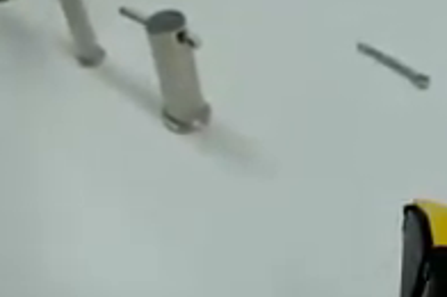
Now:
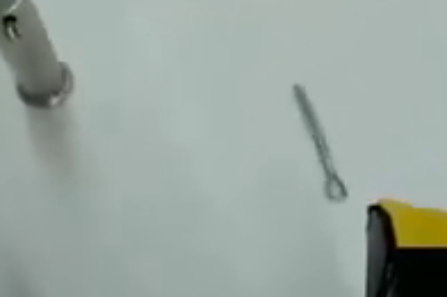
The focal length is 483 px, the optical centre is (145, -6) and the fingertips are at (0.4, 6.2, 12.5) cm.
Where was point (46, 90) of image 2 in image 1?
[192, 113]
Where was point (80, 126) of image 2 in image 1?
[235, 131]
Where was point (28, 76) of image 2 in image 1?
[177, 102]
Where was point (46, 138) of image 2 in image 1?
[213, 147]
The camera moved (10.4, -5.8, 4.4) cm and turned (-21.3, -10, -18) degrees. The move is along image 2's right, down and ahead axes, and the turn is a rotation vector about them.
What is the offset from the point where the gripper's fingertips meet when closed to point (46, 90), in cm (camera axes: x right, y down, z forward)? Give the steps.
Match in image 1: (192, 113)
Lens distortion: small
With the camera's turn undone = (192, 113) rotated by (21.3, 10, 18) degrees = (265, -44)
Parallax in x = 265 - 46 = 219 px
Pixels from centre = 265 - 145 = 120 px
Depth = (focal length * move right - pixels from centre * move ahead) / parallax = (483 * 10.4 - 120 * 4.4) / 219 = (5023.2 - 528) / 219 = 4495.2 / 219 = 20.5 cm
Right of the camera: about -4.3 cm
Down from the camera: about 4.2 cm
Offset = (right, down, depth) - fingertips = (-4.3, 4.2, 20.5) - (0.4, 6.2, 12.5) = (-4.7, -2.0, 8.0) cm
If I closed now, would that point be between the fingertips? no
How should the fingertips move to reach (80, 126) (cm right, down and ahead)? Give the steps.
Match in image 1: (235, 131)
Lens distortion: small
With the camera's turn undone = (235, 131) rotated by (21.3, 10, 18) degrees = (300, -14)
Parallax in x = 300 - 80 = 220 px
Pixels from centre = 300 - 145 = 155 px
Depth = (focal length * move right - pixels from centre * move ahead) / parallax = (483 * 10.4 - 155 * 4.4) / 220 = (5023.2 - 682) / 220 = 4341.2 / 220 = 19.7 cm
Right of the camera: about -2.7 cm
Down from the camera: about 5.6 cm
Offset = (right, down, depth) - fingertips = (-2.7, 5.6, 19.7) - (0.4, 6.2, 12.5) = (-3.1, -0.6, 7.2) cm
If I closed now, would that point be between the fingertips? no
